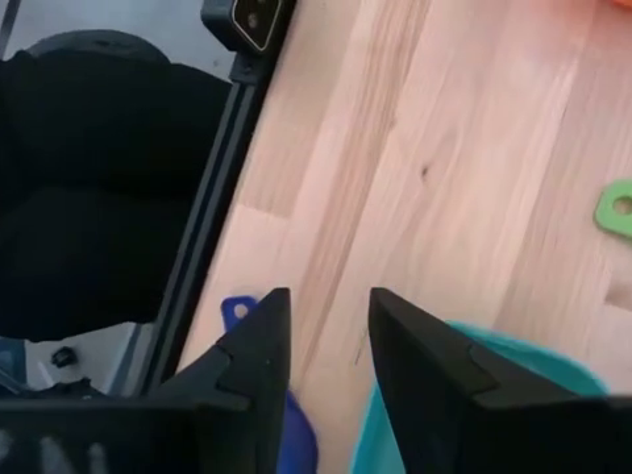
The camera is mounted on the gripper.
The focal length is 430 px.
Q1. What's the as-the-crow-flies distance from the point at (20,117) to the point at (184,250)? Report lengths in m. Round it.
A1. 0.29 meters

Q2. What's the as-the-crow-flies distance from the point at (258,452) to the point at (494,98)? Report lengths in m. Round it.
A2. 0.26 meters

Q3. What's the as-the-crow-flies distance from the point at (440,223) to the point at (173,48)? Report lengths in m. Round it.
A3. 1.32 meters

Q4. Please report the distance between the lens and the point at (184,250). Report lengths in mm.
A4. 316 millimeters

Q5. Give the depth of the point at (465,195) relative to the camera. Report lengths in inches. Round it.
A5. 10 inches

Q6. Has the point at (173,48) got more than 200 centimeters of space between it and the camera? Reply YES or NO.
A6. NO

